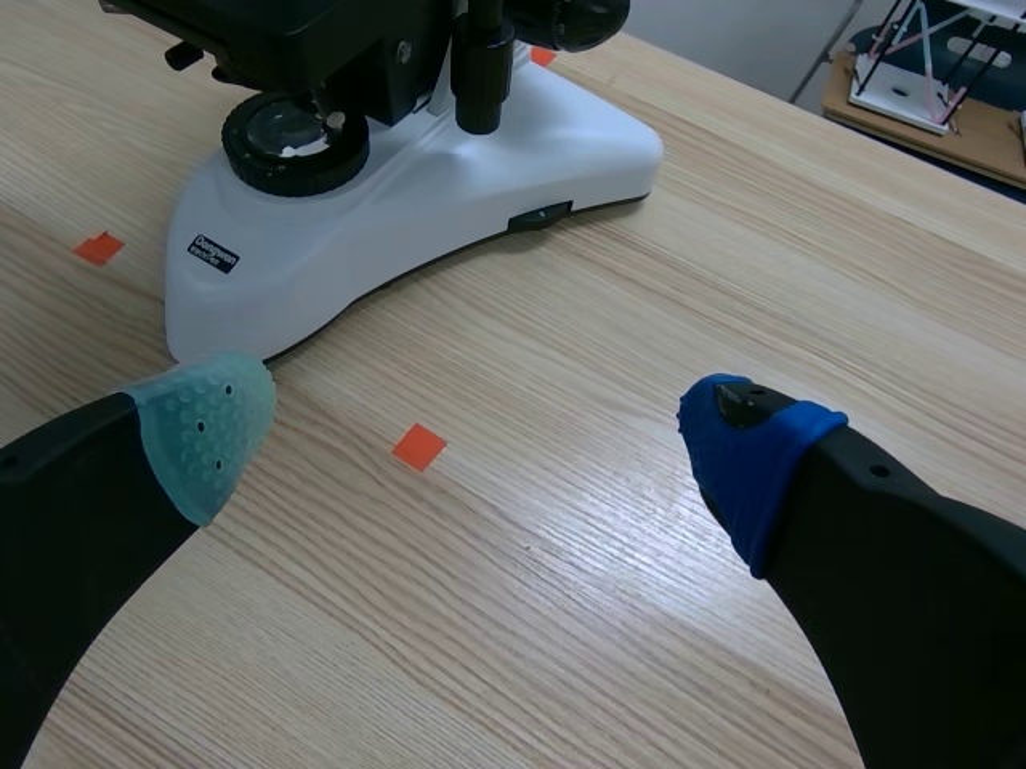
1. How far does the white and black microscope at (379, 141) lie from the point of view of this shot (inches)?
roughly 11.9 inches
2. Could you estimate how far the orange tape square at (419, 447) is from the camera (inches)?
roughly 11.9 inches
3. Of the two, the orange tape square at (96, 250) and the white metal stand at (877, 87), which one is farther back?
the white metal stand
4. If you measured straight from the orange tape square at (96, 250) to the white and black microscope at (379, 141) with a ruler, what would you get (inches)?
roughly 6.8 inches
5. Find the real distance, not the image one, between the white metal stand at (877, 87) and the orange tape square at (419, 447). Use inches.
roughly 41.7 inches
